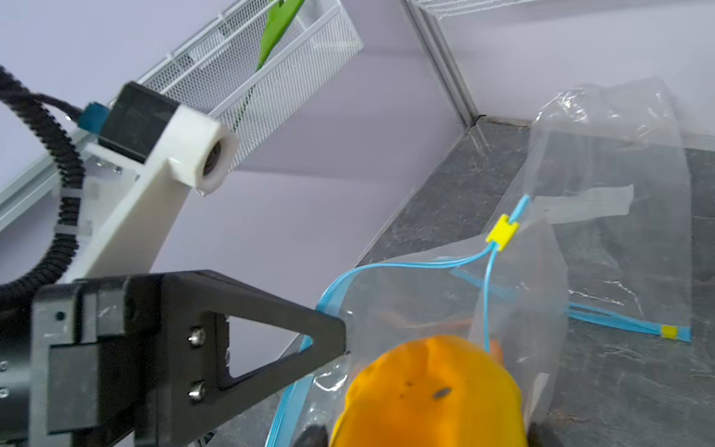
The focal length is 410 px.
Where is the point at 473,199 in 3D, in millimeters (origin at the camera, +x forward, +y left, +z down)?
(645, -192, -37)

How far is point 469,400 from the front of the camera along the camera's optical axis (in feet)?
0.30

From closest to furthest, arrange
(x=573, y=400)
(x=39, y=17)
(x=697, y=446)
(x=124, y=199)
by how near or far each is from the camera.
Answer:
1. (x=124, y=199)
2. (x=697, y=446)
3. (x=573, y=400)
4. (x=39, y=17)

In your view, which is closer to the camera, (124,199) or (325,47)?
(124,199)

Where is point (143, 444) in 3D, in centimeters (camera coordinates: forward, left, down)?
(17.0, 7.9, 7.8)

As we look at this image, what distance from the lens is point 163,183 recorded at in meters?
0.20

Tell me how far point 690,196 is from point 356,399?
0.51 meters

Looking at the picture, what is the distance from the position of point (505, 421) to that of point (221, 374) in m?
0.14

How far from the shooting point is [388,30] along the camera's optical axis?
70.7 cm

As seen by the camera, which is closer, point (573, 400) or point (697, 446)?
point (697, 446)

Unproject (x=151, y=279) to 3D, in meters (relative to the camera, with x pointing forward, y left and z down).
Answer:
(0.174, 0.078, 0.020)

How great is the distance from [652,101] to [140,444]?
61.1cm

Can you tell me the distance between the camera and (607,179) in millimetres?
507

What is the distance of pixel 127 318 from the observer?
158mm

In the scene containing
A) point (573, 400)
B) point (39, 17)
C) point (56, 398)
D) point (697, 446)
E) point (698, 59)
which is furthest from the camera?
point (39, 17)

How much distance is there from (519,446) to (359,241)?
68.5 centimetres

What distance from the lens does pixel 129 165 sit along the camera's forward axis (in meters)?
0.20

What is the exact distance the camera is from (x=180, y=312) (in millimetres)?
177

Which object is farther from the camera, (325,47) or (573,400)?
(325,47)

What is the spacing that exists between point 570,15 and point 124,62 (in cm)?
57.1

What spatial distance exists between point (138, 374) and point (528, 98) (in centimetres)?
67.3

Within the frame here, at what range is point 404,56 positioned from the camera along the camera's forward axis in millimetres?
732

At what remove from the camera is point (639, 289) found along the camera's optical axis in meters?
0.40
